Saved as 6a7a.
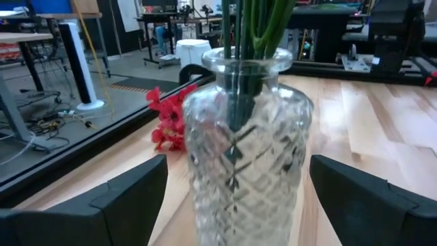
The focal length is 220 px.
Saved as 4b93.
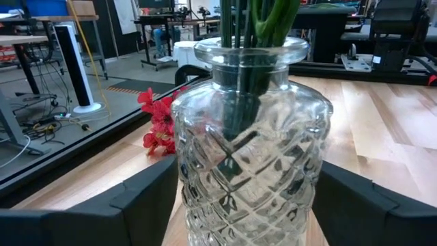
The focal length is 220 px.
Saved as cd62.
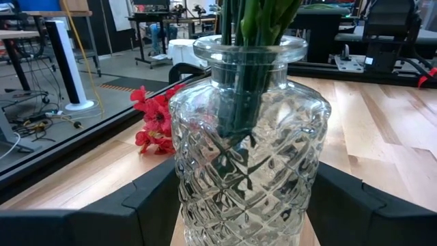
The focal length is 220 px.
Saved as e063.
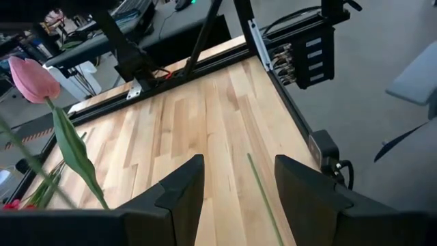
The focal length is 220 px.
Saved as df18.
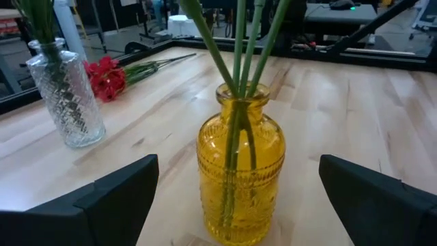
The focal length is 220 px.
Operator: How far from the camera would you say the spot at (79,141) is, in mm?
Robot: About 295 mm.
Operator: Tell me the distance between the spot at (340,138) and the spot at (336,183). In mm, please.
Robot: About 238 mm.
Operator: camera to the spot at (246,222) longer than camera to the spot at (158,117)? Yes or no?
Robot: No.
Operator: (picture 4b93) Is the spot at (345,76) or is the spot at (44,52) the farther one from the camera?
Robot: The spot at (44,52).
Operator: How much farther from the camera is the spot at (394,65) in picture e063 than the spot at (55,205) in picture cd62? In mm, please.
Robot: 1357 mm.
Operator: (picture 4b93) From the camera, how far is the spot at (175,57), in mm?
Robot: About 3075 mm.
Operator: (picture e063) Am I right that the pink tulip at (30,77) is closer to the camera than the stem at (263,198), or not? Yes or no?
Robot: Yes.
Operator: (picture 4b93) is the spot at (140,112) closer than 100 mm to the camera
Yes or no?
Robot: No.
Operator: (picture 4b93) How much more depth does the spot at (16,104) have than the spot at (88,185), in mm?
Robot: About 2321 mm.
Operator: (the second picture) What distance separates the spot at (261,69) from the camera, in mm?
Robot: About 63 mm.
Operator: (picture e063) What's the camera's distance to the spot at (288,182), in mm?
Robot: About 89 mm.
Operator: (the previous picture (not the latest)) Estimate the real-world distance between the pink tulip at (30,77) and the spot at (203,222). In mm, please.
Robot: About 297 mm.
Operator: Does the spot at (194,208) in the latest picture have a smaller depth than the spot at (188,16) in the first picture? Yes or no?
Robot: Yes.
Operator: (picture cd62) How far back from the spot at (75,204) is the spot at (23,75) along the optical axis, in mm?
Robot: About 2527 mm.
